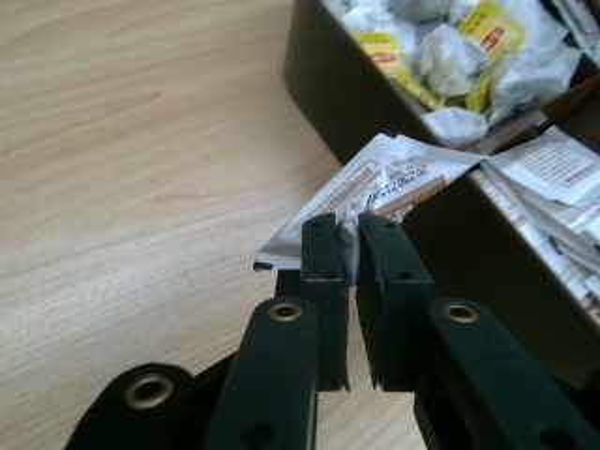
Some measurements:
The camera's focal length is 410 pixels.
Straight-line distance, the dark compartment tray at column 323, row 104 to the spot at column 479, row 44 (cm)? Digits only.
9.4
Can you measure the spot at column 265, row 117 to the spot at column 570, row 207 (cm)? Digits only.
15.6
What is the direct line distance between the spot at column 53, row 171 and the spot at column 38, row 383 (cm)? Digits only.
9.1
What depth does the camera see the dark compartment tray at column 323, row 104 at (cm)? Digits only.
20.2
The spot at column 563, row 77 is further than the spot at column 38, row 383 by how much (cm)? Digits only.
4.7
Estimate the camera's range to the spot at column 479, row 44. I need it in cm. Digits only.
21.6
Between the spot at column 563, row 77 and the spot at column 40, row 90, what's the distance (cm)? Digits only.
25.6
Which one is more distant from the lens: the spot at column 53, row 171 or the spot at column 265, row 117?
spot at column 265, row 117
